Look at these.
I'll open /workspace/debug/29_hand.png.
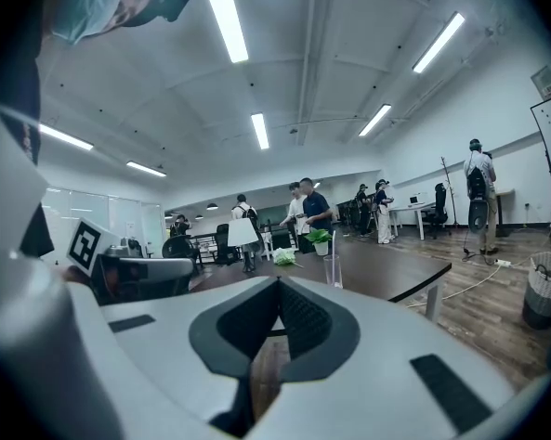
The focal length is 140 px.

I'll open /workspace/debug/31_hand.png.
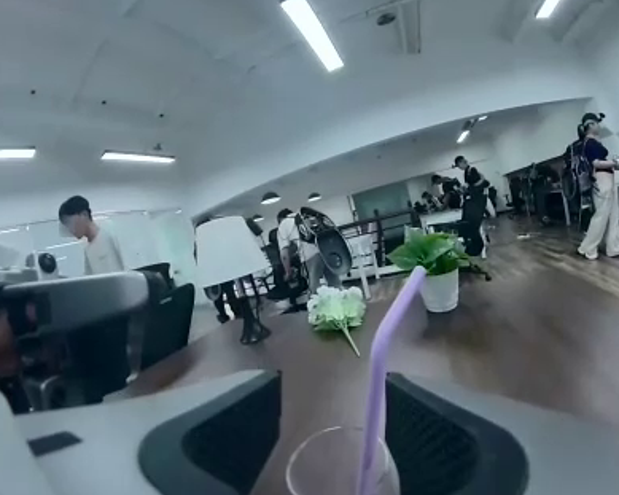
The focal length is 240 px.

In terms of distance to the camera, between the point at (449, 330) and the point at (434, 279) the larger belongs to the point at (434, 279).
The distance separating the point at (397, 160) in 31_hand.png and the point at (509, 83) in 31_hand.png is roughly 8.1 ft.
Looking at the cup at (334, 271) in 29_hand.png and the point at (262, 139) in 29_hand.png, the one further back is the point at (262, 139) in 29_hand.png.
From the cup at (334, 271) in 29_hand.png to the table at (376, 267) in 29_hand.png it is 0.9 ft.
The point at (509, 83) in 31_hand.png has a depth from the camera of 8.4 ft.
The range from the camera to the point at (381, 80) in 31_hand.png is 10.9 ft.
